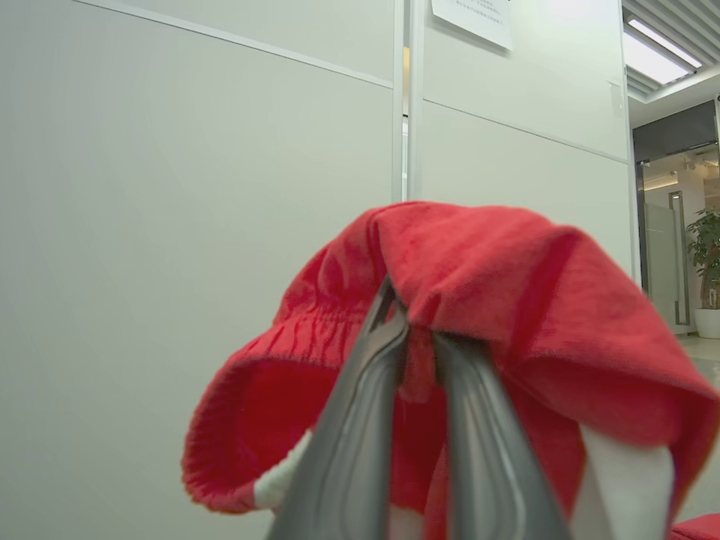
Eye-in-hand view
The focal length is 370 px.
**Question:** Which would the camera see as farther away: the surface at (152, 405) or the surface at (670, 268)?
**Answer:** surface at (670, 268)

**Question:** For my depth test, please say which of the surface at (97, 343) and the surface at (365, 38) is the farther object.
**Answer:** surface at (365, 38)

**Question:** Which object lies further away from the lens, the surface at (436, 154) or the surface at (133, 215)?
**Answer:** surface at (436, 154)

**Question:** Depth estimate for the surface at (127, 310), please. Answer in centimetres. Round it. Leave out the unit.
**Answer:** 68

